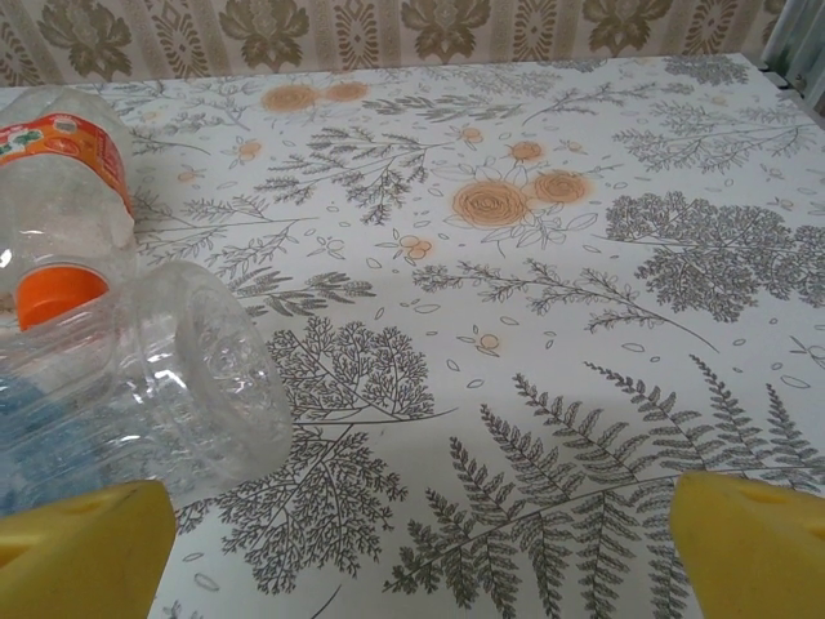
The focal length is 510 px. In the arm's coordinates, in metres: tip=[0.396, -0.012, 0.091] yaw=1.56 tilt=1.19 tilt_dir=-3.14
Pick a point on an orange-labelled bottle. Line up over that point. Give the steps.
Orange-labelled bottle: at (65, 168)
Spot straight below the gripper: (431, 601)
Gap right in the image ≈ -0.148 m
Gap up in the image ≈ 0.149 m
Image right, in the arm's axes = (cos(yaw), sin(yaw)) = (cos(1.56), sin(1.56)) = (0.011, 1.000)
Image up, in the arm's axes = (-sin(yaw), cos(yaw)) = (-1.000, 0.011)
Move = gap right × image right + gap up × image up = -0.148 × (0.011, 1.000) + 0.149 × (-1.000, 0.011) = (-0.151, -0.146) m
Target = tip + move = (0.396, -0.012) + (-0.151, -0.146) = (0.245, -0.158) m
Length of the move = √((-0.151)² + (-0.146)²) = 0.210 m
Lined up to begin with (within 0.02 m)? 0.210 ≥ 0.02, so no
